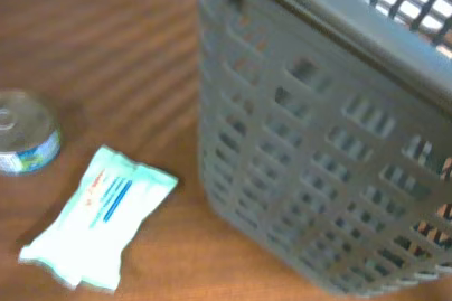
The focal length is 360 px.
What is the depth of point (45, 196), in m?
0.34
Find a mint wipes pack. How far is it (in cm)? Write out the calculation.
Pixel: (124, 187)
Endpoints: (62, 280), (131, 161)
Size in the image = sqrt((131 - 62)**2 + (280 - 161)**2) = 138 px
Physical size ~ 12.8 cm
Distance = focal length * physical size / size in the image = 360 * 12.8 / 138 = 33.4 cm
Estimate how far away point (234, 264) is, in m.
0.36
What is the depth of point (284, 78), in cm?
17.9
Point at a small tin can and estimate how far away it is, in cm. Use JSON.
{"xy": [8, 122], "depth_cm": 33.6}
